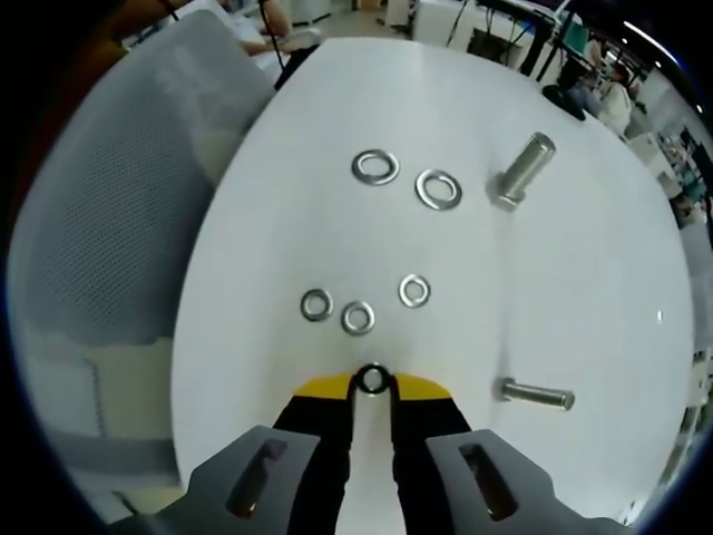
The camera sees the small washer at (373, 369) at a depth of 12 centimetres.
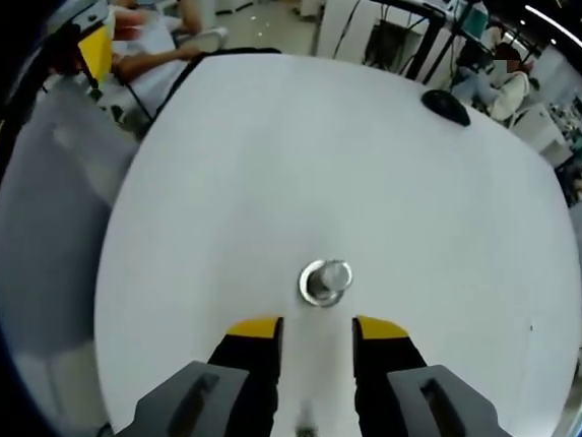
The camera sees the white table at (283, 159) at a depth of 21 centimetres.
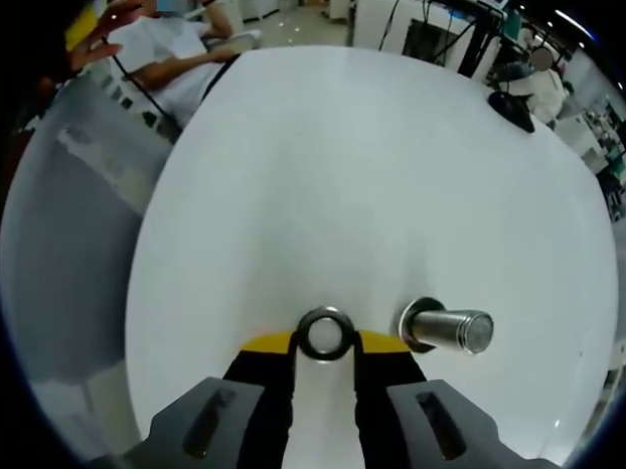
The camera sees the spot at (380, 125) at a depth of 17 centimetres.
